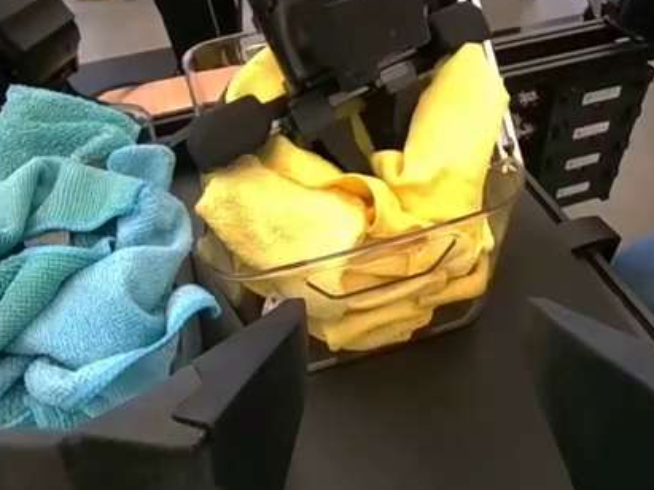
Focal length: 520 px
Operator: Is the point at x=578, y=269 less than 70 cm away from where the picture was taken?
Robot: Yes.
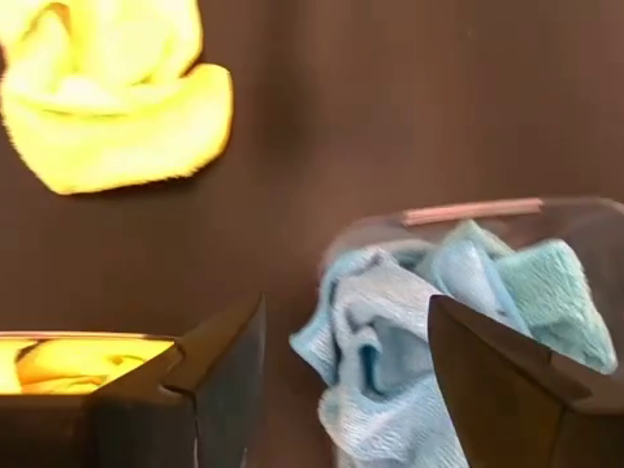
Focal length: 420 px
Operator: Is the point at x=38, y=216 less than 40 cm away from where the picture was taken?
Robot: Yes.
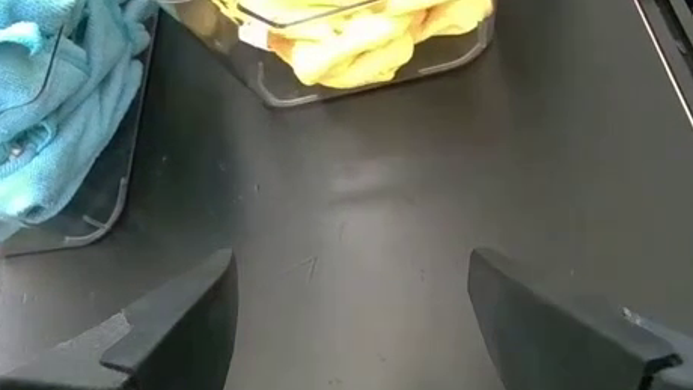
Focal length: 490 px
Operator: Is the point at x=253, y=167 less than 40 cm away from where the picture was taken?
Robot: Yes.
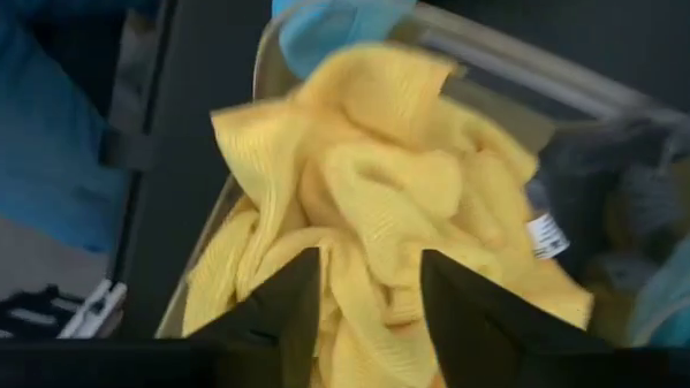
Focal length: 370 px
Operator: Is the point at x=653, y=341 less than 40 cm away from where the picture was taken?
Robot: Yes.
